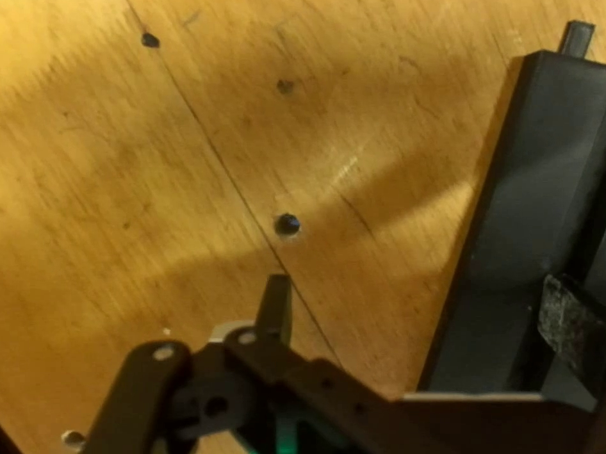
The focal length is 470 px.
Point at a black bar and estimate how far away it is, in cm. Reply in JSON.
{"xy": [553, 147], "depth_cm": 14.8}
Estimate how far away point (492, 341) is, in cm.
16.8
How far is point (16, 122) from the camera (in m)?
0.167
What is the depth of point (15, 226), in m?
0.177
